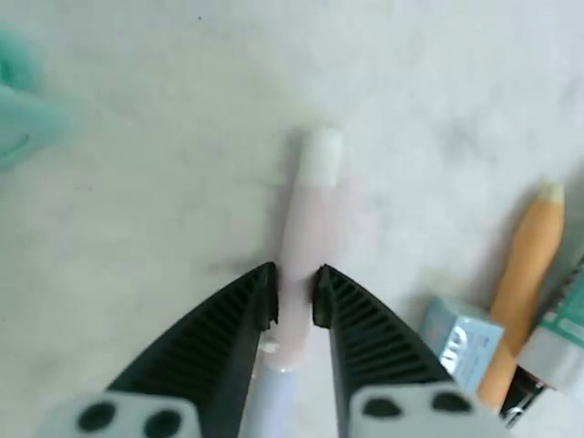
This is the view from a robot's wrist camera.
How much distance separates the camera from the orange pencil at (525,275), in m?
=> 0.134 m
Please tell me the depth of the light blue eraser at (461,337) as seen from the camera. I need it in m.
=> 0.131 m
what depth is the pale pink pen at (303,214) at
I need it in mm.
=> 128 mm
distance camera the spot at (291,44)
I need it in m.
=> 0.125 m
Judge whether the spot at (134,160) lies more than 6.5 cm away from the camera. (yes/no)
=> yes
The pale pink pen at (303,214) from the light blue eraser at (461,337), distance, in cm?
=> 6.4 cm
